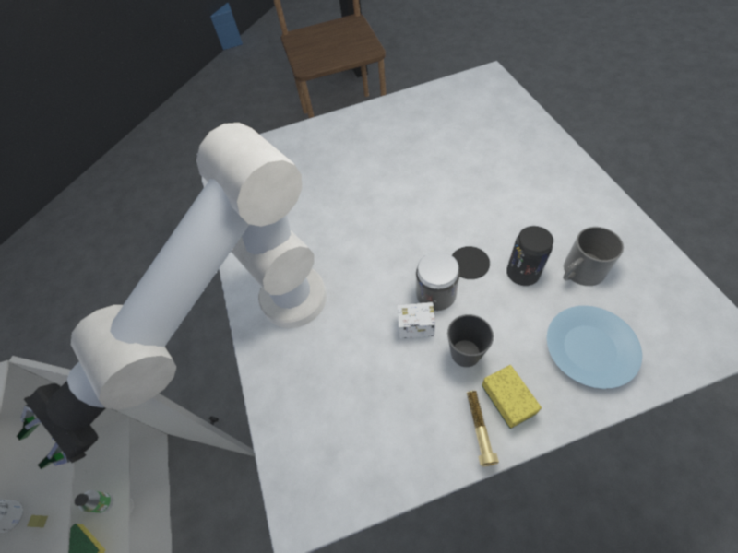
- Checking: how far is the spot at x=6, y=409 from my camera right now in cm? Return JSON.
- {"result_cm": 112.1}
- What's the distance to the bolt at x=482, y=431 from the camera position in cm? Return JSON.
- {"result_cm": 71.8}
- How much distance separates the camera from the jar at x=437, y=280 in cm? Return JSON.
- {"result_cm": 79.5}
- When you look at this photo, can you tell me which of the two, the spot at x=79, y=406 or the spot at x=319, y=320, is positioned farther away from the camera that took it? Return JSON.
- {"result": "spot at x=319, y=320"}
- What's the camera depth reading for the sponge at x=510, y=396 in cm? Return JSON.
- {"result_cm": 73.1}
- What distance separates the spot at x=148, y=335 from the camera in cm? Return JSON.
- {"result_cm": 61.7}
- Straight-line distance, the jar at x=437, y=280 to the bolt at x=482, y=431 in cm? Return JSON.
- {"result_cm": 27.2}
